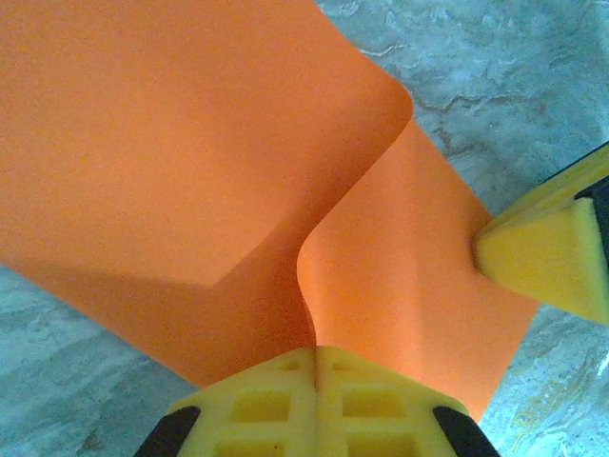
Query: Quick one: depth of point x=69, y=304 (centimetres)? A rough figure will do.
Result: 8
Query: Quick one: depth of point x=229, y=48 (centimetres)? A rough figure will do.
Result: 9
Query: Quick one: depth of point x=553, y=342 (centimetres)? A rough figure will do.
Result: 15
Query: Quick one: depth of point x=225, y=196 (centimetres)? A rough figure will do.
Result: 9
